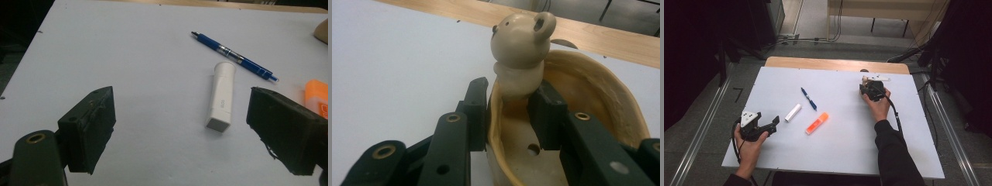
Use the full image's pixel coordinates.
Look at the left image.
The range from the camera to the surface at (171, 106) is 180 millimetres.
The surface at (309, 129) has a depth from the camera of 63 millimetres.
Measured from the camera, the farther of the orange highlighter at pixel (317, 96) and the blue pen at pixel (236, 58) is the blue pen.
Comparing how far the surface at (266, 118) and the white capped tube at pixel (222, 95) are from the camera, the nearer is the surface at (266, 118).
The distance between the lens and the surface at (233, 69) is 204 millimetres.
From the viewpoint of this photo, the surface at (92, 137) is 68 millimetres away.
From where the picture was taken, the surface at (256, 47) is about 293 millimetres away.
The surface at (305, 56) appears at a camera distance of 294 millimetres.
